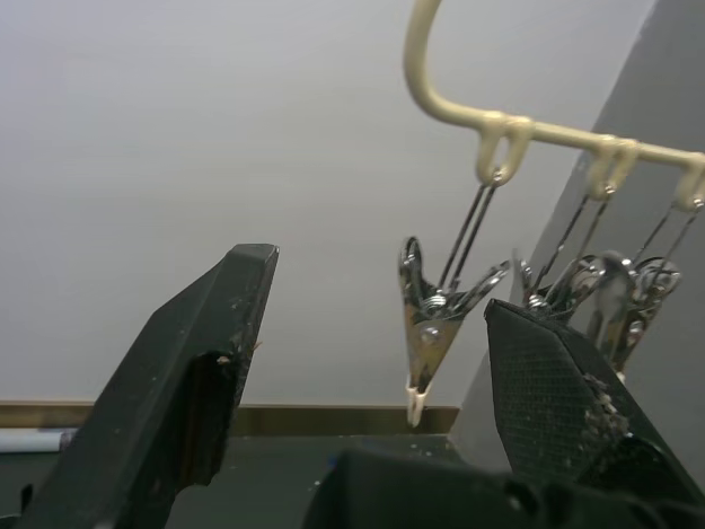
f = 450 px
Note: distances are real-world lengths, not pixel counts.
**Question:** Now find how far the point at 258,320 is from the point at 326,513.
**Answer:** Roughly 0.035 meters

**Question:** What's the z-distance of the point at 615,144 from the camera?
**Answer:** Roughly 0.218 meters

**Question:** Measure the point at 615,144 to the point at 642,25, straight line.
**Answer:** Roughly 0.841 meters

**Question:** Between the point at 258,320 and the point at 326,513, which is at greater depth?
**Answer:** The point at 258,320

**Question:** Distance from camera: which is greater, the point at 642,25 or the point at 200,470?
**Answer:** The point at 642,25

**Question:** Tell which is farther away: the point at 631,443 or the point at 513,442.
**Answer:** The point at 513,442

